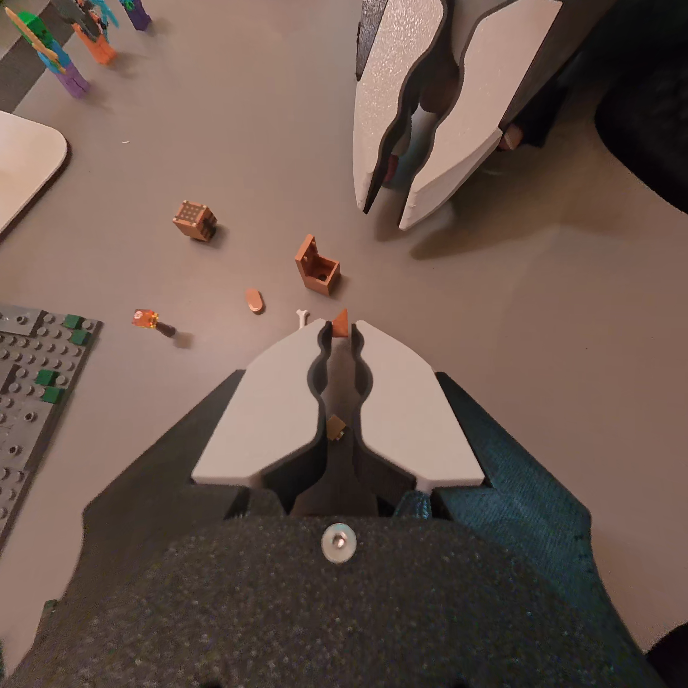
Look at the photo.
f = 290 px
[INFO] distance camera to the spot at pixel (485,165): 18.8 cm
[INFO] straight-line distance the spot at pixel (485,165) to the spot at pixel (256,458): 21.8 cm
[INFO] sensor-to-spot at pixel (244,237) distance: 18.1 cm
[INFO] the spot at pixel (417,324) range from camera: 15.9 cm
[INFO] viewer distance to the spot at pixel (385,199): 18.4 cm
